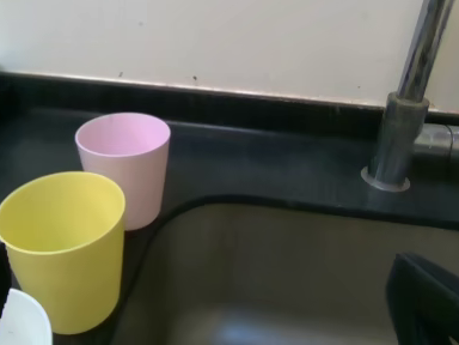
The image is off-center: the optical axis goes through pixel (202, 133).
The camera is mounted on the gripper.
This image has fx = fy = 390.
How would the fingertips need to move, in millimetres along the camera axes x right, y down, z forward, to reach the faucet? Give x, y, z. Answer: (198, -27, 275)
